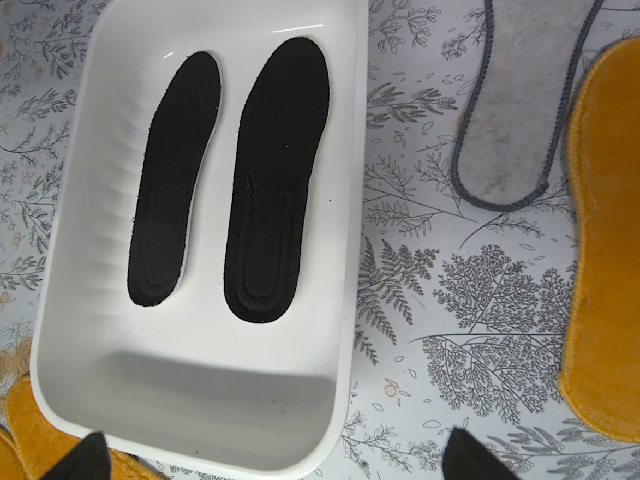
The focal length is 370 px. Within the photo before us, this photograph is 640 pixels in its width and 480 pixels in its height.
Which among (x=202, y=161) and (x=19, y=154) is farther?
(x=19, y=154)

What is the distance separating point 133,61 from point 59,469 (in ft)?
1.189

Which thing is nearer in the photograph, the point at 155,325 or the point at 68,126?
the point at 155,325

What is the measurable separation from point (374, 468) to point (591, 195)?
22.1 cm

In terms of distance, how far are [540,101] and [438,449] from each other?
235mm

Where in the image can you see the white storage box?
[198, 423]

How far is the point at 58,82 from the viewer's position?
410 mm

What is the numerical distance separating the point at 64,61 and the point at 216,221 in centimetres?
30.8

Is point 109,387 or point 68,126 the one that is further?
point 68,126

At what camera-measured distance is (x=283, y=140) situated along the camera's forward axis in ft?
1.022

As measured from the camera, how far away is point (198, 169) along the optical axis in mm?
321

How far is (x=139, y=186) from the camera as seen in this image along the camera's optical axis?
12.94 inches

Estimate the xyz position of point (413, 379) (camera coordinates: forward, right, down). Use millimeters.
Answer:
(266, 63, 90)

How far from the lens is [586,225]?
0.851ft

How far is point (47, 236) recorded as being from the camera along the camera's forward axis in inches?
14.47

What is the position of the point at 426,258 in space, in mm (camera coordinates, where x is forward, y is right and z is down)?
(281, 75, 12)

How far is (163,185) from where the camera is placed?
324mm

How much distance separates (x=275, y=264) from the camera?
0.289 m
